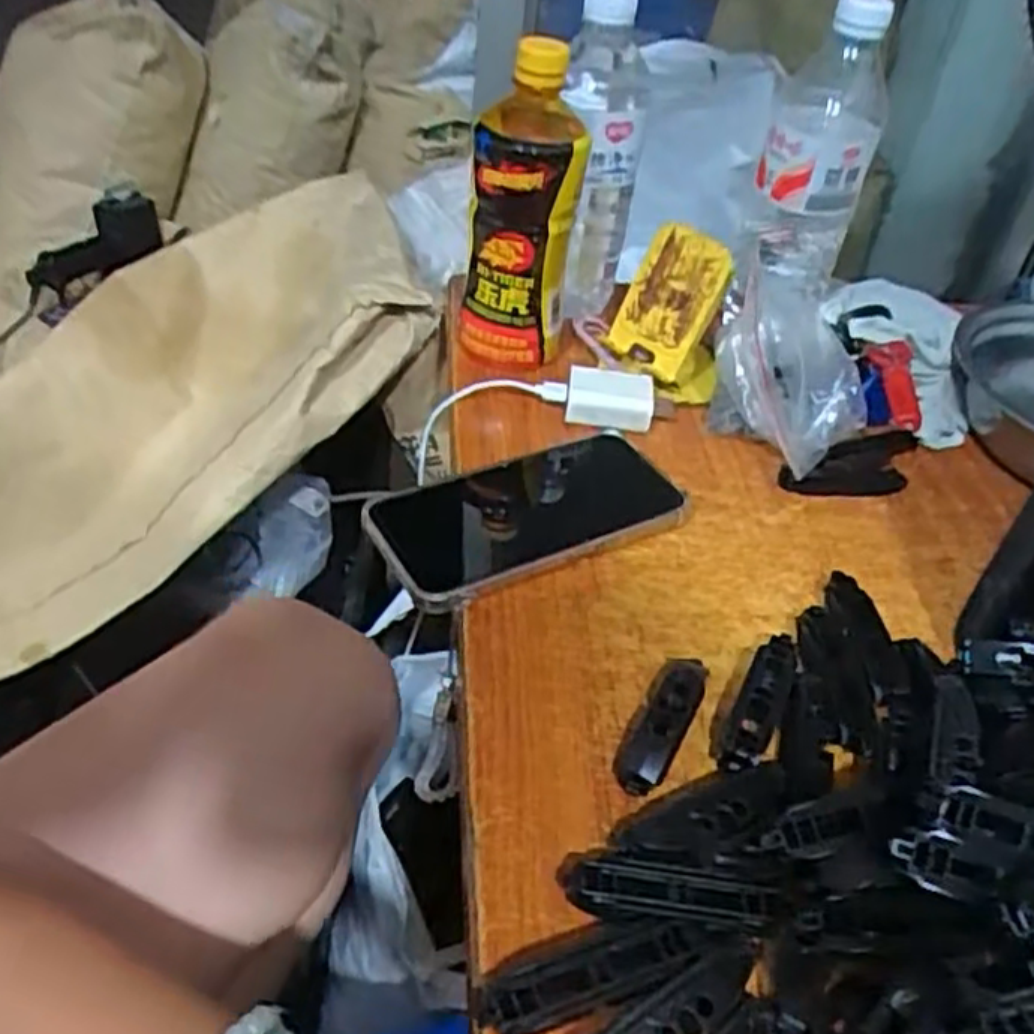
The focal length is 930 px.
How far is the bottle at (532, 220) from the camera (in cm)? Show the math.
Edges: (538, 33), (513, 366)
Actual span ~ 20.6 cm
Span in the image = sqrt((538 - 513)**2 + (366 - 33)**2) = 334 px
Depth = focal length * actual span / span in the image = 930 * 20.6 / 334 = 57.4 cm
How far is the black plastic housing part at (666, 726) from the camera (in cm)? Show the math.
Edges: (691, 658), (626, 793)
Actual span ~ 6.6 cm
Span in the image = sqrt((691 - 626)**2 + (793 - 658)**2) = 150 px
Depth = focal length * actual span / span in the image = 930 * 6.6 / 150 = 40.9 cm
